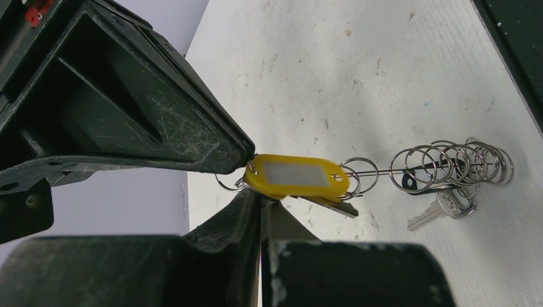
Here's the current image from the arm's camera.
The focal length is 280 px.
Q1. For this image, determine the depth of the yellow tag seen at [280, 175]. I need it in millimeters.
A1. 115 millimeters

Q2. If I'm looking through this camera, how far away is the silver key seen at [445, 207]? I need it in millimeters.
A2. 195 millimeters

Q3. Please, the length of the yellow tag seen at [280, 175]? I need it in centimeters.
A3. 4.5 centimeters

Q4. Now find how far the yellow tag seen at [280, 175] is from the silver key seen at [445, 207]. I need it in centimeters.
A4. 14.8 centimeters

